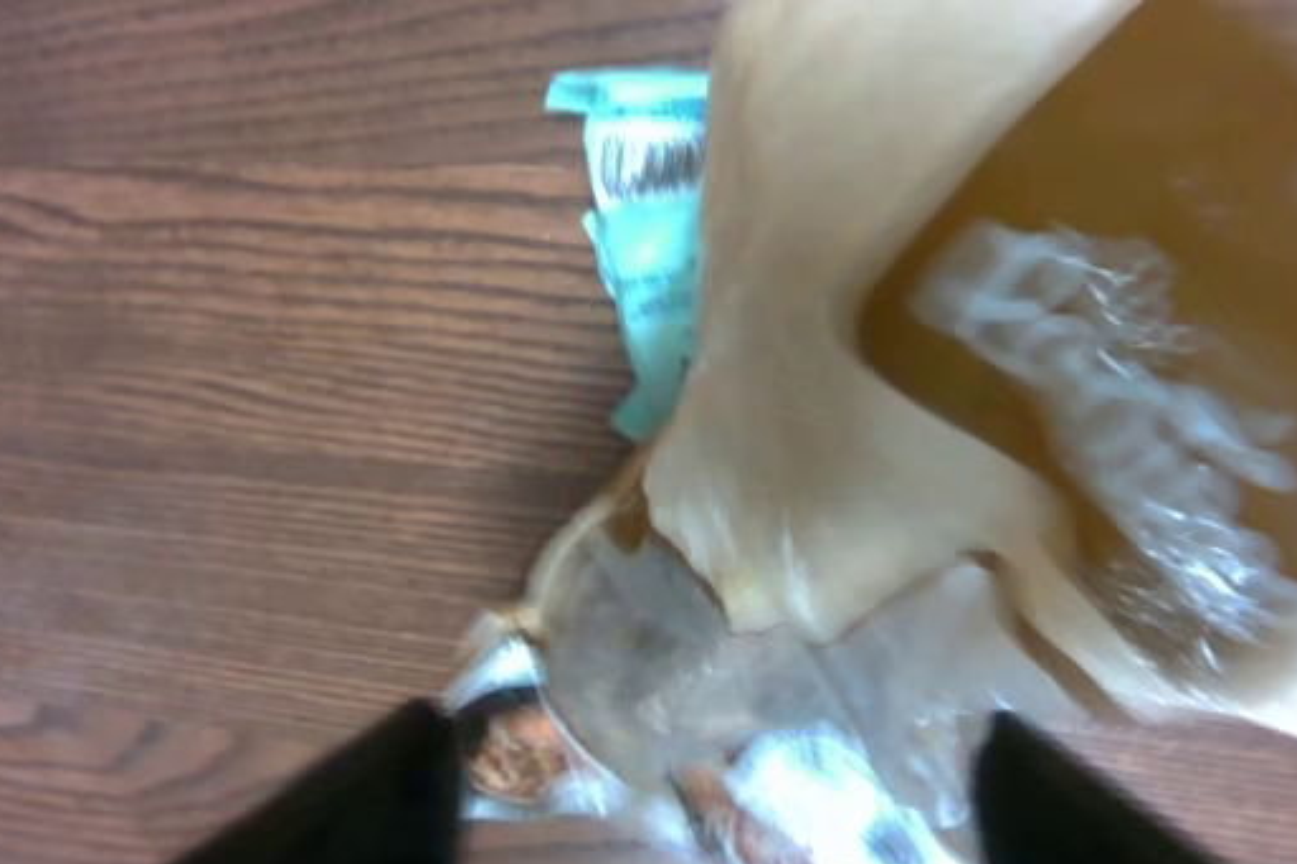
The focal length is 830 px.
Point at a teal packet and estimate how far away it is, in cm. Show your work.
Pixel: (642, 105)
Edge pixels: (628, 72), (628, 434)
Apparent size = 434 − 72 = 362 px
Real size ≈ 8.1 cm
Distance from the camera = focal length × real size / apparent size = 830 × 8.1 / 362 = 18.6 cm
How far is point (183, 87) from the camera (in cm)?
19.5
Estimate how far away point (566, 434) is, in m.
0.204
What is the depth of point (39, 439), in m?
0.230
